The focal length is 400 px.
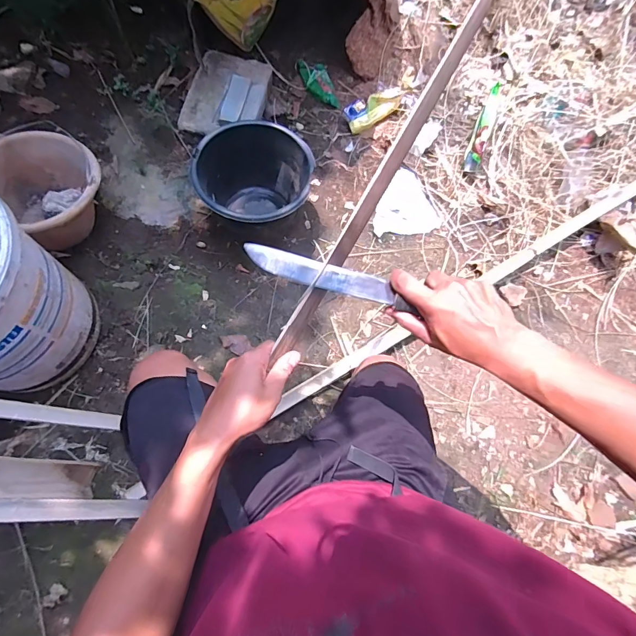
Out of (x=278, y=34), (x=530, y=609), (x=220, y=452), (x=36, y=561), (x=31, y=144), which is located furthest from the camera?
(x=278, y=34)

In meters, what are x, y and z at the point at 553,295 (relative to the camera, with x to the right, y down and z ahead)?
(0.636, -0.060, 1.084)

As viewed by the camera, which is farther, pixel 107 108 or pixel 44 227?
pixel 107 108

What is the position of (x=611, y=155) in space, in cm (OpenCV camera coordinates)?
(82.8, -46.1, 113.0)

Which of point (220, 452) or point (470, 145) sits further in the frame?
point (470, 145)

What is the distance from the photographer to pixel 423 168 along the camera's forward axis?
3.863 feet

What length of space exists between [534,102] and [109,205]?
4.059 ft

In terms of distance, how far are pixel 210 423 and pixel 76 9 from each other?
1.31 meters

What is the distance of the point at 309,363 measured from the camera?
960mm

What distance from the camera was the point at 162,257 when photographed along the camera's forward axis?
3.268 feet

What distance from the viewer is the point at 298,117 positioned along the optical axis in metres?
1.21

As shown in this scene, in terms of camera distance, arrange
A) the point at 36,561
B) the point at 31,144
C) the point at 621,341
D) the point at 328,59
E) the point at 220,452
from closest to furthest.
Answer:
the point at 220,452
the point at 36,561
the point at 31,144
the point at 621,341
the point at 328,59

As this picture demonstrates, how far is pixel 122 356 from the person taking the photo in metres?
0.89

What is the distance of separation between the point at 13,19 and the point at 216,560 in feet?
4.78

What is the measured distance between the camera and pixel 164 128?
111.2cm

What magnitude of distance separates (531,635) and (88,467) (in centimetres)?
83.1

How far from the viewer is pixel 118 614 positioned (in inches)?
13.80

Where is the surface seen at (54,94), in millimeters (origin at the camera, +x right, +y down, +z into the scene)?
(-732, -619, 1097)

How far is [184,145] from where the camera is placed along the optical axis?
1102 millimetres

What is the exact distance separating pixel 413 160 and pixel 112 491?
3.714ft

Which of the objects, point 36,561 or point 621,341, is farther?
point 621,341

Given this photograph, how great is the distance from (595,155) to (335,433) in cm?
110.7

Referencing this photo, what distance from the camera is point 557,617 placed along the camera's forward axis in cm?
21.5
